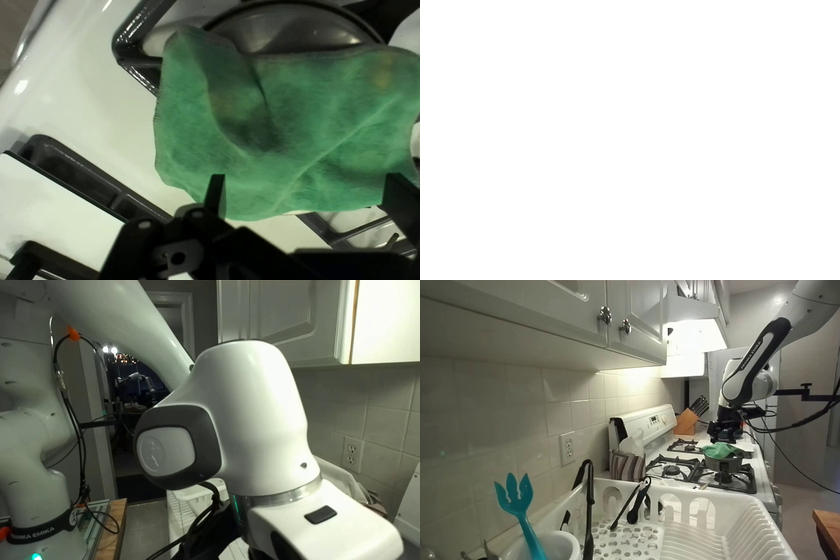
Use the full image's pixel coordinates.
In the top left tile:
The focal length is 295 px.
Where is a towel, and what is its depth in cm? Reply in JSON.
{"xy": [297, 124], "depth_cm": 16.1}
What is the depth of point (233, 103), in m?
0.158
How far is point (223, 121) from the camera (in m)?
0.159
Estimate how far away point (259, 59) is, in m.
0.159
